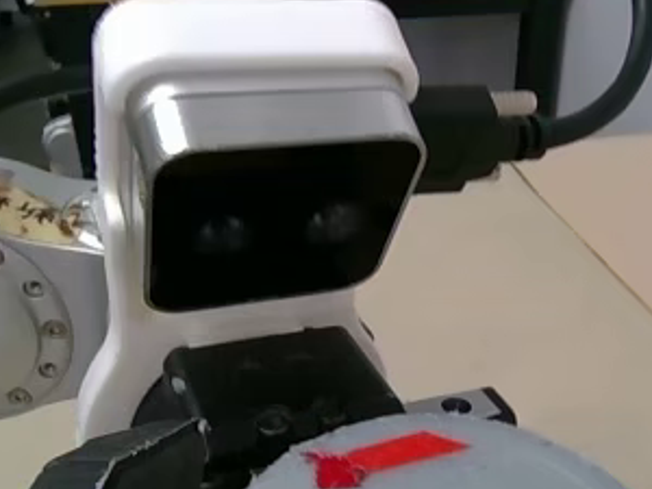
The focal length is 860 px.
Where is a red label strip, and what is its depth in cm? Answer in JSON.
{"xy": [337, 468], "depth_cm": 9.4}
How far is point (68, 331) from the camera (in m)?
0.205
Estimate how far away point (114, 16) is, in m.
0.126
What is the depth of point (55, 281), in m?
0.199
